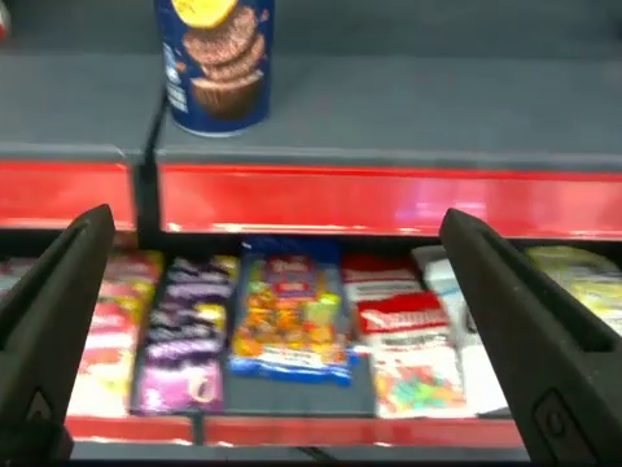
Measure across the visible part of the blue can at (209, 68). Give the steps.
True size ≈ 6.0 cm
Edge pixels: (165, 68), (270, 68)
Size in pixels = 270 - 165 = 105 px
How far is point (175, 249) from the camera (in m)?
0.714
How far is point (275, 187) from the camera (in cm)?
24.6
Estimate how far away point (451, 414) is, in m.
0.551
